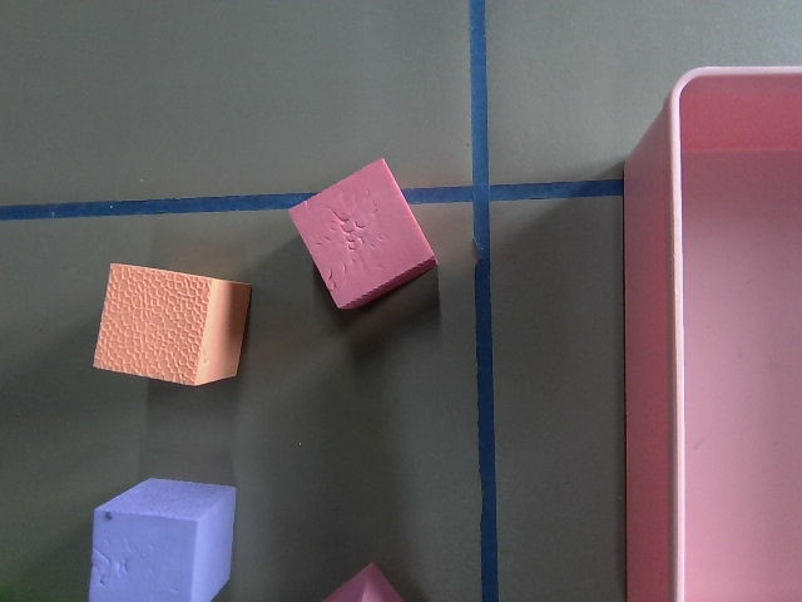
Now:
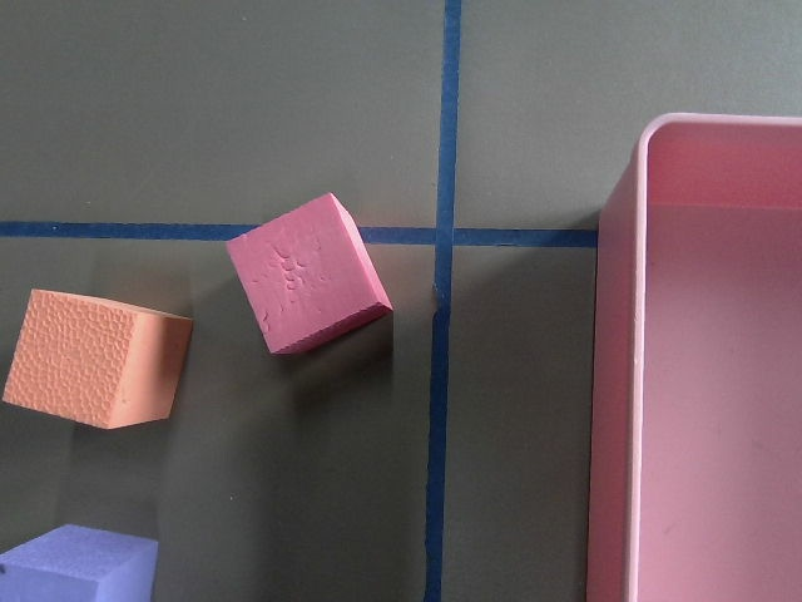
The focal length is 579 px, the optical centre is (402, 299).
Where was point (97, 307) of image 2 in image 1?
[173, 277]
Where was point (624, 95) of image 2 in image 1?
[642, 51]
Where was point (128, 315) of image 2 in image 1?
[204, 282]
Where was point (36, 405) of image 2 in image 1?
[126, 369]
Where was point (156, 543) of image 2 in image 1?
[234, 489]
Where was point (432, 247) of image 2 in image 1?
[470, 204]
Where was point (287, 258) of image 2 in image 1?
[347, 221]
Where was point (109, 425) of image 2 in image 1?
[195, 382]
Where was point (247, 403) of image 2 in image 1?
[308, 357]
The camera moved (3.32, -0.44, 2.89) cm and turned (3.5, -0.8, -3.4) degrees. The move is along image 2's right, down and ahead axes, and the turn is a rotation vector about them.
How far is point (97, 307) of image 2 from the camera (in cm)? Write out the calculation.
In image 1: (173, 277)
Lens distortion: small
Without the rotation = (173, 277) rotated by (-3.5, 0.8, 3.4) degrees = (183, 299)
Parallax in x = 183 - 97 = 86 px
Pixels from centre = 183 - 402 = -219 px
Depth = (focal length * move right - pixels from centre * move ahead) / parallax = (579 * 3.32 - (-219) * 2.89) / 86 = (1922.28 - (-632.91)) / 86 = 2555.19 / 86 = 29.7 cm
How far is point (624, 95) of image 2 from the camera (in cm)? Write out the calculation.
In image 1: (642, 51)
Lens distortion: small
Without the rotation = (642, 51) rotated by (-3.5, 0.8, 3.4) degrees = (659, 105)
Parallax in x = 659 - 624 = 35 px
Pixels from centre = 659 - 402 = 257 px
Depth = (focal length * move right - pixels from centre * move ahead) / parallax = (579 * 3.32 - 257 * 2.89) / 35 = (1922.28 - 742.73) / 35 = 1179.55 / 35 = 33.7 cm
